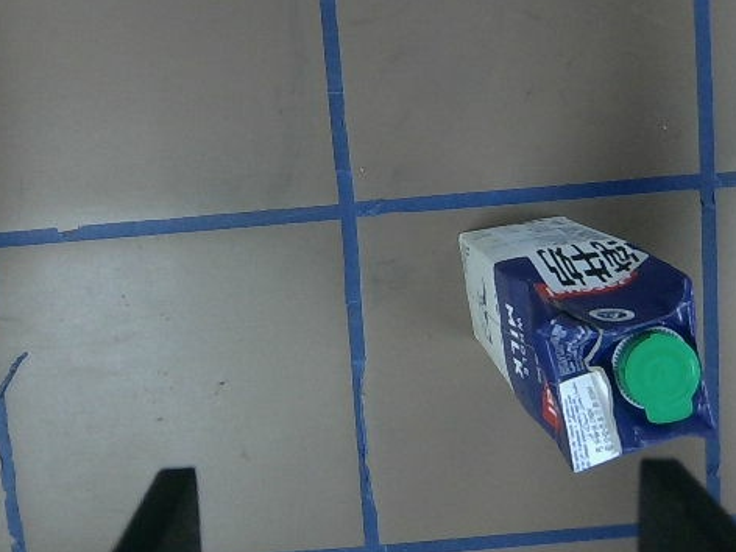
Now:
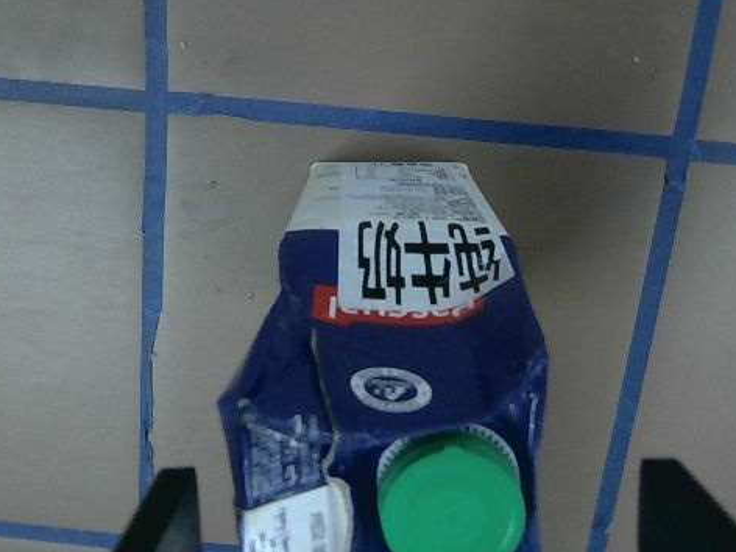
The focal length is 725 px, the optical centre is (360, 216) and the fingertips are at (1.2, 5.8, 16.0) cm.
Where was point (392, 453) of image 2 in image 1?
[621, 347]
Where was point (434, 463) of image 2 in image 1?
[646, 344]
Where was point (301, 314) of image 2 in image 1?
[538, 297]
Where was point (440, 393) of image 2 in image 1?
[639, 311]
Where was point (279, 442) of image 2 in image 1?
[565, 348]
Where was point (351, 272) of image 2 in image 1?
[548, 275]
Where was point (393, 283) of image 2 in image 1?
[575, 276]
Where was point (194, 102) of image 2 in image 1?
[373, 206]
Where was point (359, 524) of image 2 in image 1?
[612, 389]
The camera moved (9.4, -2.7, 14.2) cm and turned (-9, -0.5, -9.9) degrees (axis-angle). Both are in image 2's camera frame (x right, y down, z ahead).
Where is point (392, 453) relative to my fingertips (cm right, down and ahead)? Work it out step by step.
Same point in image 1: (621, 347)
Lens distortion: small
Corrected for the turn = (621, 347) rotated by (9, 0.5, 9.9) degrees = (606, 275)
Shift in x = 606 - 392 = 214 px
Pixels from centre = 606 - 360 = 246 px
Depth = (focal length * move right - pixels from centre * move ahead) / shift = (725 * 9.4 - 246 * 14.2) / 214 = (6815 - 3493.2) / 214 = 3321.8 / 214 = 15.5 cm
Right of the camera = (x - centre x) * depth / focal length = (392 - 360) * 15.5 / 725 = 0.7 cm
Down from the camera = (y - centre y) * depth / focal length = (453 - 216) * 15.5 / 725 = 5.1 cm
From the fingertips = (right, down, depth) - fingertips = (0.7, 5.1, 15.5) - (1.2, 5.8, 16.0) = (-0.5, -0.7, -0.5) cm
If I closed now, would that point be between the fingertips? yes
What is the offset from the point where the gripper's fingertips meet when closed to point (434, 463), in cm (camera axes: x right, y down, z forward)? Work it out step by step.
Same point in image 1: (646, 344)
Lens distortion: small
Corrected for the turn = (646, 344) rotated by (9, 0.5, 9.9) degrees = (631, 276)
Shift in x = 631 - 434 = 197 px
Pixels from centre = 631 - 360 = 271 px
Depth = (focal length * move right - pixels from centre * move ahead) / shift = (725 * 9.4 - 271 * 14.2) / 197 = (6815 - 3848.2) / 197 = 2966.8 / 197 = 15.1 cm
Right of the camera = (x - centre x) * depth / focal length = (434 - 360) * 15.1 / 725 = 1.5 cm
Down from the camera = (y - centre y) * depth / focal length = (463 - 216) * 15.1 / 725 = 5.1 cm
From the fingertips = (right, down, depth) - fingertips = (1.5, 5.1, 15.1) - (1.2, 5.8, 16.0) = (0.3, -0.7, -0.9) cm
If I closed now, would that point be between the fingertips? yes
